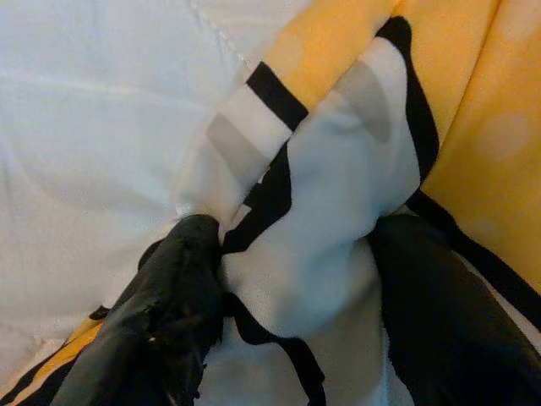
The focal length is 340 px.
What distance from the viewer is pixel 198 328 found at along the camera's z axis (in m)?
0.07

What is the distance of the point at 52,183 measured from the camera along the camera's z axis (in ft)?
0.36

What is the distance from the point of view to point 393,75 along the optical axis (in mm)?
73

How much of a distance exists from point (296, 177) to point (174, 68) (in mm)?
48

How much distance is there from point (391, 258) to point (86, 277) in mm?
97

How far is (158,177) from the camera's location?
0.10 metres

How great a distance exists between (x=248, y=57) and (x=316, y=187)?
0.138 ft

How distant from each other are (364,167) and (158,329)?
0.174 ft

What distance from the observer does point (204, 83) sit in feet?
0.31

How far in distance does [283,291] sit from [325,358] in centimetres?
2.2

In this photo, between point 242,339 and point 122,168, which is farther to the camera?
point 122,168

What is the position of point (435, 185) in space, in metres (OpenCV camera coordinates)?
(0.042, -0.004, 0.086)

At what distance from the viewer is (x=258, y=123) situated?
8.6 centimetres

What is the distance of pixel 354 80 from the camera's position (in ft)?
0.24

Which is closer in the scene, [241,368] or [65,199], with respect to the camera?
[241,368]

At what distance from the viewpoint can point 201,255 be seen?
0.250 ft

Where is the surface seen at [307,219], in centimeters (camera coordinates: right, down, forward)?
(0.8, 0.4, 7.6)

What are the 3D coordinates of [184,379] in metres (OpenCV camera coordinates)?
(-0.015, 0.032, 0.062)

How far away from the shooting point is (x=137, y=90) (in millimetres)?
98

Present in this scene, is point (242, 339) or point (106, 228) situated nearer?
point (242, 339)
